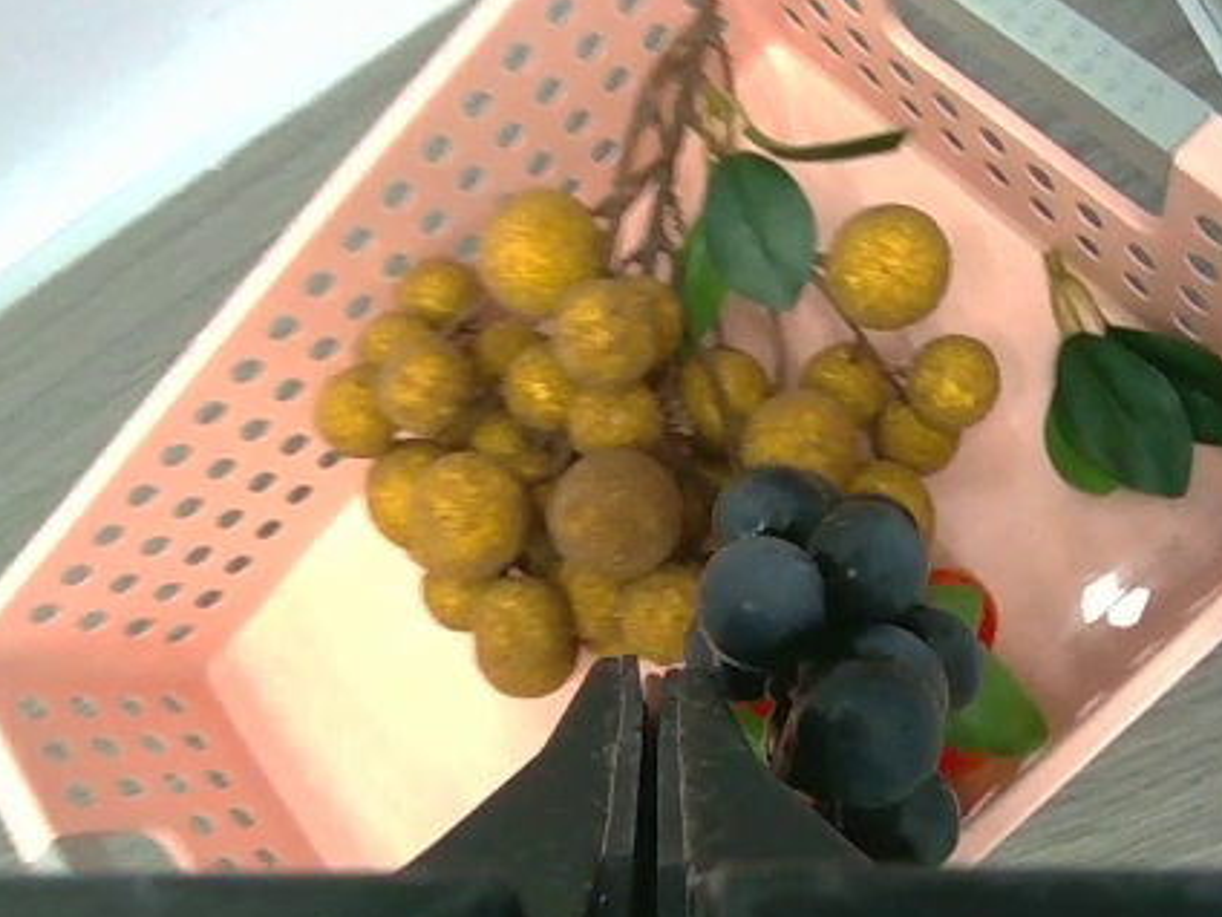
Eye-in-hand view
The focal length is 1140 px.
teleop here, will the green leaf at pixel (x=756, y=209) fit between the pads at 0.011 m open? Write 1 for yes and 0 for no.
0
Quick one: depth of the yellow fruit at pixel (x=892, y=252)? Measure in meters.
0.240 m
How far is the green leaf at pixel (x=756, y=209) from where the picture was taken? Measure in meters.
0.260 m
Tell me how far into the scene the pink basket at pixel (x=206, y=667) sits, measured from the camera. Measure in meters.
0.359 m
